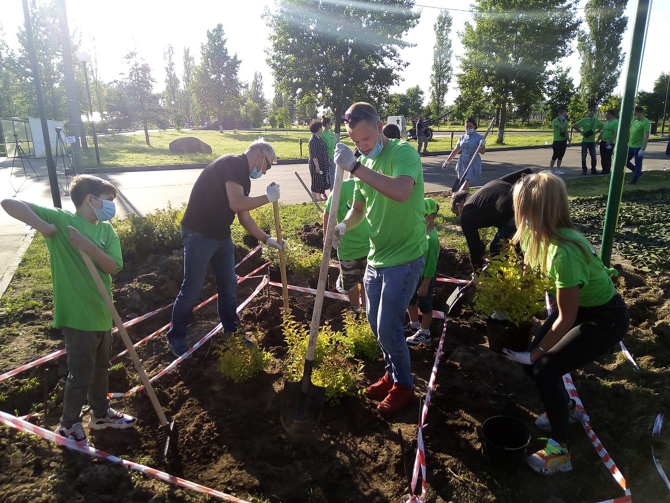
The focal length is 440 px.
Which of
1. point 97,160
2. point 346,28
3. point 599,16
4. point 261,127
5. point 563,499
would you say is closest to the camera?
point 563,499

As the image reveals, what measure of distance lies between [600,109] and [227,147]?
3456 centimetres

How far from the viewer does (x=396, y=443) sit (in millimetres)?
3011

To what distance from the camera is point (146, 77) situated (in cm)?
4319

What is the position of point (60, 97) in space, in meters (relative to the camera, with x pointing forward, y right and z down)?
(36.86, -22.95, -12.91)

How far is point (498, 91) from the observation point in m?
26.9

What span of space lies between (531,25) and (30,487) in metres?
29.9

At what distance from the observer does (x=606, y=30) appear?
41272 millimetres

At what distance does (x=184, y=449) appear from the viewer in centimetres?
308

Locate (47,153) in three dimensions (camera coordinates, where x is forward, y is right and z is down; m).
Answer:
(7.69, -5.01, -1.71)

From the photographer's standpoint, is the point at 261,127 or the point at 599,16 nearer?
the point at 599,16

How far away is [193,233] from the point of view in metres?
4.05

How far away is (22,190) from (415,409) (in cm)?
1410

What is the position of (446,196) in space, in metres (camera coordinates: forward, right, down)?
(11.14, 2.82, -1.40)

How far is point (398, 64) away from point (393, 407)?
27.7 meters

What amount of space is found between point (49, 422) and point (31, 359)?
1.05 metres

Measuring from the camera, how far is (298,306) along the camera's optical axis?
5.16 metres

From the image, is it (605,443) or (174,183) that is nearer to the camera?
(605,443)

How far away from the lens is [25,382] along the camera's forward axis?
3747 mm

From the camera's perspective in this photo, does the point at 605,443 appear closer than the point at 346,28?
Yes

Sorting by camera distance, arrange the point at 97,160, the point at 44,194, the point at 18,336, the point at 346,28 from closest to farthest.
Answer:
the point at 18,336, the point at 44,194, the point at 97,160, the point at 346,28

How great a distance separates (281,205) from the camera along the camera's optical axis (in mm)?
10363

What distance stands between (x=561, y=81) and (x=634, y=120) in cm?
1746
